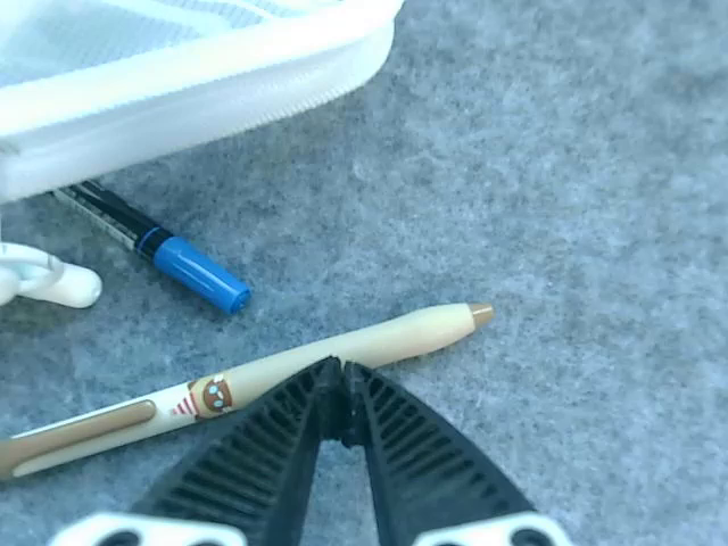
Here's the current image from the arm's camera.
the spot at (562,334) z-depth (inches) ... 5
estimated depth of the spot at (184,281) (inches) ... 5
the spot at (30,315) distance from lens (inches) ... 6
